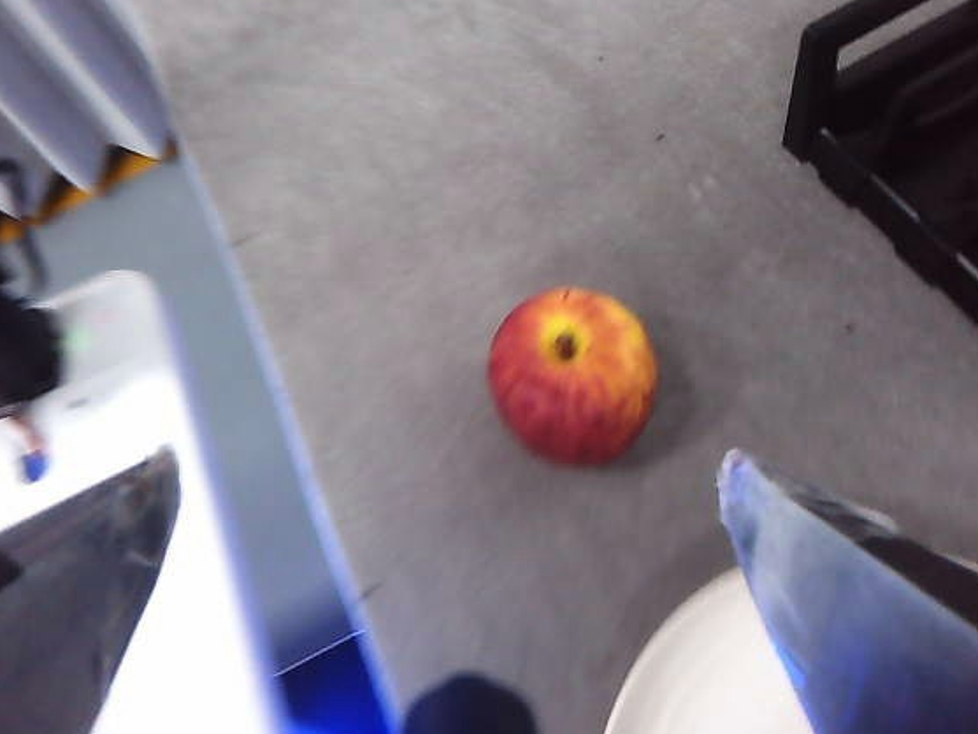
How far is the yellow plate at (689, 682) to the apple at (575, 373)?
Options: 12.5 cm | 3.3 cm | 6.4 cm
12.5 cm
